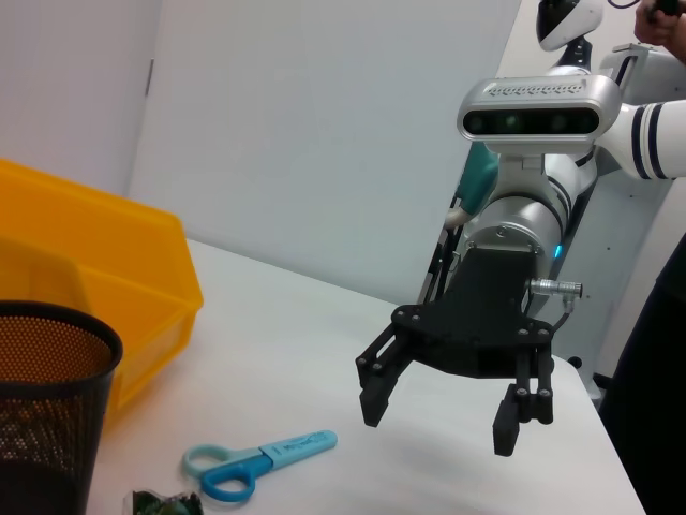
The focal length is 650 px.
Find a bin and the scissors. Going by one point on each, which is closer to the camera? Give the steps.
Bin: at (108, 280), depth ≈ 50.1 cm
Scissors: at (257, 461), depth ≈ 42.6 cm
Depths: 42.6 < 50.1
Answer: scissors
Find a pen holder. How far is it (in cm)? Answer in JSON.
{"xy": [49, 398], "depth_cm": 27.7}
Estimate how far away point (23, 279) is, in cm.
37.3
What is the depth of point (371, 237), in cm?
82.5
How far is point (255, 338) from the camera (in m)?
0.616
